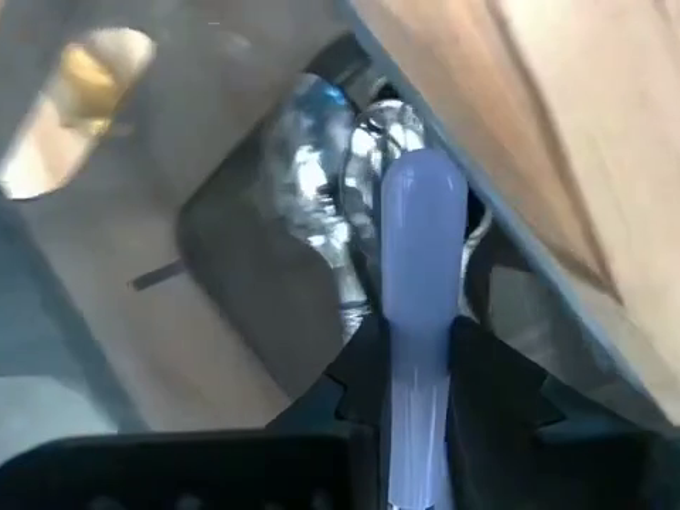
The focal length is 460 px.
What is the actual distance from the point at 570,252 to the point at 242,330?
0.13 m

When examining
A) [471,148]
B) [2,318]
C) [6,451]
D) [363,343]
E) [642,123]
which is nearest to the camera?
[363,343]

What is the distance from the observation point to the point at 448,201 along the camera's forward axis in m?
0.09

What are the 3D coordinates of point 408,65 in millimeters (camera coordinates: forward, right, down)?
(133, 20, -56)

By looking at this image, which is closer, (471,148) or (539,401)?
(539,401)

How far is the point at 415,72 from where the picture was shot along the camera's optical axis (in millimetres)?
133

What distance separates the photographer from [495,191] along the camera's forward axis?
134mm

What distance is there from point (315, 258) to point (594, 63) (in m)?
0.11

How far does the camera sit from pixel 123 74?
0.18 m

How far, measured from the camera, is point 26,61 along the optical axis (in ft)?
0.65

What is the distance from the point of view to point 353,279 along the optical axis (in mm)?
163

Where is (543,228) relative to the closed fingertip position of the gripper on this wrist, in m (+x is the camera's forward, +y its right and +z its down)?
(0.024, 0.039, -0.026)

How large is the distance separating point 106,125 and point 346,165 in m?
0.11

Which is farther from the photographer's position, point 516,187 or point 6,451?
point 6,451

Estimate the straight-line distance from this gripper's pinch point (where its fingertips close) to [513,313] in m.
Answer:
0.05

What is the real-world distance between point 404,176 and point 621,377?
0.338ft

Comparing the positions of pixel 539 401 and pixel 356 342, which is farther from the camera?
pixel 356 342

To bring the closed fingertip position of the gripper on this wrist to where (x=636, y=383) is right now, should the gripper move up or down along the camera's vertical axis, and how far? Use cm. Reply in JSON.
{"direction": "down", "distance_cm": 2.2}

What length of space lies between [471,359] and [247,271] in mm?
120

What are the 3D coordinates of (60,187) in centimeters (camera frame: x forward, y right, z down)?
(21.5, -12.2, -3.0)

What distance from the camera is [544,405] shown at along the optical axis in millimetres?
62

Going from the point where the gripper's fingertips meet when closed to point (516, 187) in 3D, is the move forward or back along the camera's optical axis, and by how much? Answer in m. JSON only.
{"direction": "forward", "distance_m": 0.024}

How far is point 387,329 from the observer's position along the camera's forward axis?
96 millimetres

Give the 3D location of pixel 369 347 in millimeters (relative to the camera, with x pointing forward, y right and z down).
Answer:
(85, 6, 17)

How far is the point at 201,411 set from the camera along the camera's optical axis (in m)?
0.23

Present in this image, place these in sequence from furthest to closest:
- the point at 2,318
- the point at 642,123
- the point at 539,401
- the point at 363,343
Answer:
the point at 2,318, the point at 642,123, the point at 363,343, the point at 539,401

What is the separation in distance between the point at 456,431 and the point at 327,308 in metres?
0.09
